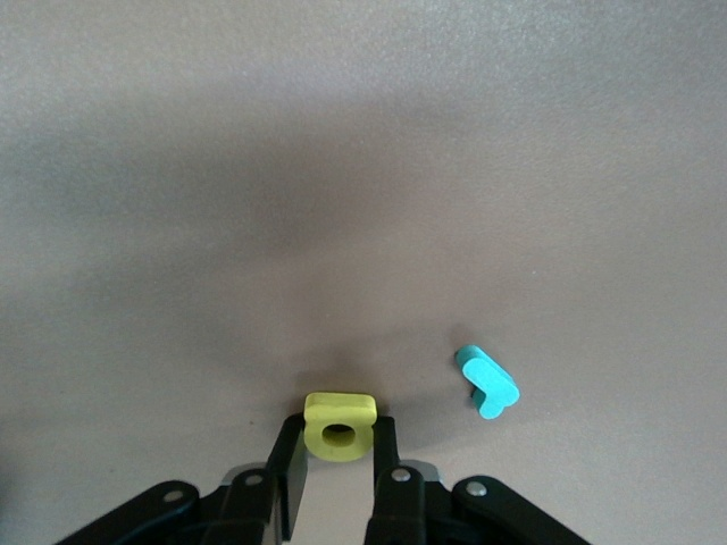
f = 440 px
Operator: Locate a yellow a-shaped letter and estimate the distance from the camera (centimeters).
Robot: column 339, row 426, 15.5 cm
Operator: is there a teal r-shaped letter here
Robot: Yes
